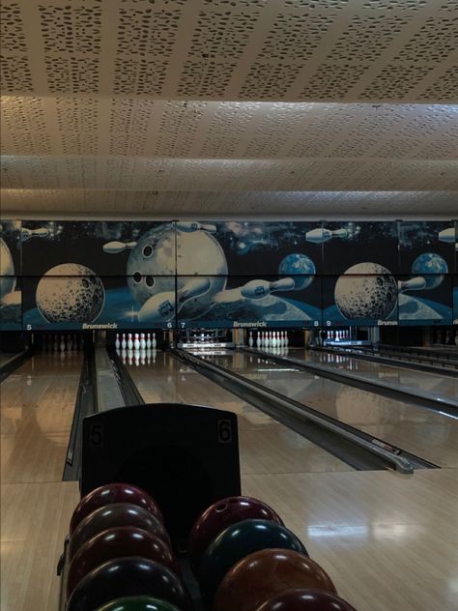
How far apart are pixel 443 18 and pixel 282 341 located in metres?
9.14

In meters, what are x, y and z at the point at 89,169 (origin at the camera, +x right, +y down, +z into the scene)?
(-1.70, -1.66, 7.71)

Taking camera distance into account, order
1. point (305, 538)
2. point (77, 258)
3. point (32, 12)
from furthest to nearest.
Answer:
point (77, 258), point (32, 12), point (305, 538)

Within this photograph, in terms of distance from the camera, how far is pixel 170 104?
5199 millimetres

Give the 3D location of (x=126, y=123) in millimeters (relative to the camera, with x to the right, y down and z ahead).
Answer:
(-907, -1605, 5578)

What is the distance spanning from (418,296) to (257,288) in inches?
115

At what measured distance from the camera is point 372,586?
2.08m

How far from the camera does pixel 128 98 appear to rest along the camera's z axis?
14.3 feet

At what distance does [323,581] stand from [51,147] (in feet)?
18.3

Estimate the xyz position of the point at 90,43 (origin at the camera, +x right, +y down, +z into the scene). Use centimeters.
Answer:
(-76, -144, 347)

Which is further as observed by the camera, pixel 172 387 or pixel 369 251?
pixel 369 251

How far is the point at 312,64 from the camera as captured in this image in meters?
3.91

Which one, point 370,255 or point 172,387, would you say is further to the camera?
point 370,255

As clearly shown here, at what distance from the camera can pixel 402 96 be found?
4.47 metres

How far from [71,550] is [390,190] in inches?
320

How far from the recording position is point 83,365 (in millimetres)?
9445

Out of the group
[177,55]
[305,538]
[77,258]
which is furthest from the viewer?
[77,258]

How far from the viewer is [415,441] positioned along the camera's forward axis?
4340 mm

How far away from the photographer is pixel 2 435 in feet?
15.4

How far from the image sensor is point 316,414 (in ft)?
17.7

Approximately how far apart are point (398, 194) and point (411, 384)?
14.3 feet

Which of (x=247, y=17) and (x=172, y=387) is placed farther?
(x=172, y=387)

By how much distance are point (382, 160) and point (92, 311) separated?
564 centimetres
